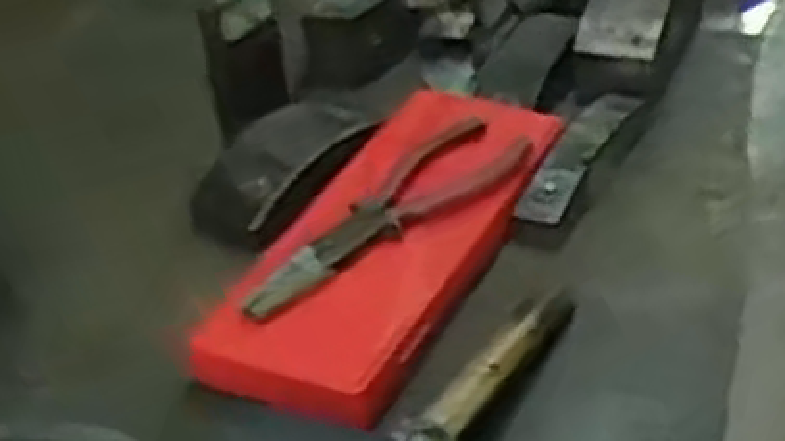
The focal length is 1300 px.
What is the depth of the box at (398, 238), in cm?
68.3
